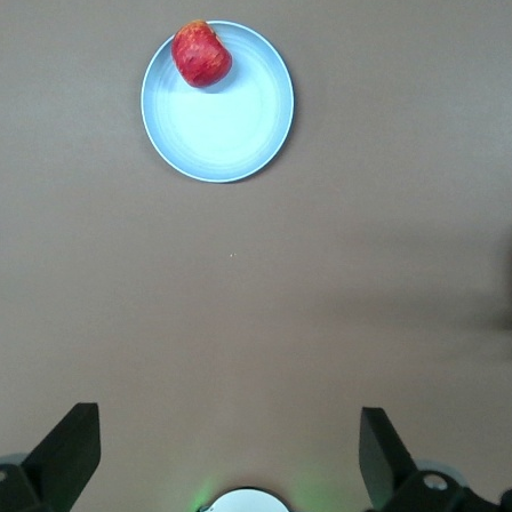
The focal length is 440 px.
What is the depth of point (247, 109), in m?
0.584
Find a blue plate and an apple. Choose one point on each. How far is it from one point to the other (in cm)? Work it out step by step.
Blue plate: at (221, 132), depth ≈ 59.3 cm
Apple: at (202, 60), depth ≈ 51.6 cm
Difference across the image ≈ 6.4 cm
Depth difference = 59.3 − 51.6 = 7.7 cm
Distance = √(difference across the image² + depth difference²) = √(6.4² + 7.7²) = 10.0 cm
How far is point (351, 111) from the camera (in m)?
0.583
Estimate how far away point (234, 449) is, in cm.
70.6
